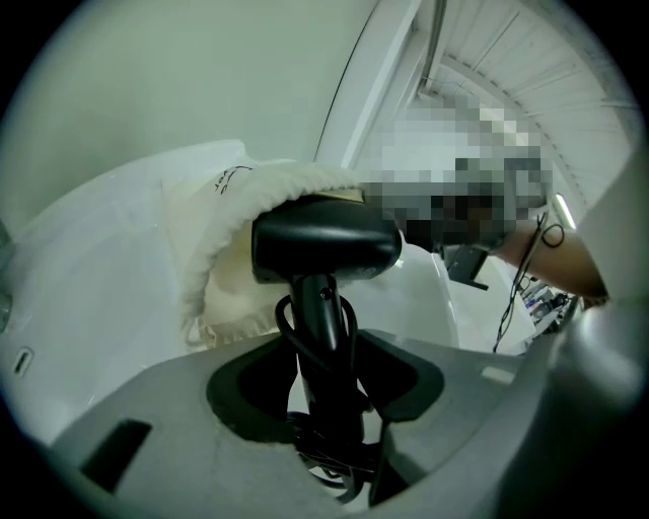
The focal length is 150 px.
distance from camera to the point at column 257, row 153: 502 mm
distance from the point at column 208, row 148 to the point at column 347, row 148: 922 mm
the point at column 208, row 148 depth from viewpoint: 236 mm
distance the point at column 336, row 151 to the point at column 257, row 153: 631 mm
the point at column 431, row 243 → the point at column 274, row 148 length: 692 mm
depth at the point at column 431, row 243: 173 mm
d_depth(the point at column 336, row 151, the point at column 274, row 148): 367 mm
